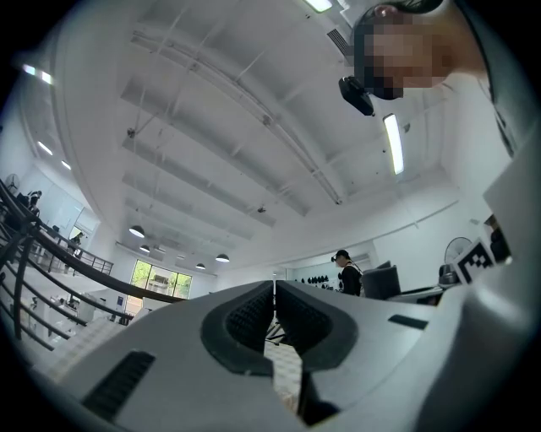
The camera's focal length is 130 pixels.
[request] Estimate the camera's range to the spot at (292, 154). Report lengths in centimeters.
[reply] around 223.1 cm
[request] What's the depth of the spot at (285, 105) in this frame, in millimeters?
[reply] around 1639 mm
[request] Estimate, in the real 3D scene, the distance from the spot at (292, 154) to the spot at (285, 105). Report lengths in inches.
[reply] around 34.1 in
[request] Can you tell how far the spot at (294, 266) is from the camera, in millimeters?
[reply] around 5373 mm
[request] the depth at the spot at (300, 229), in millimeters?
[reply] around 4041 mm
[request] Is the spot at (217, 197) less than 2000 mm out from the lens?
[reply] no
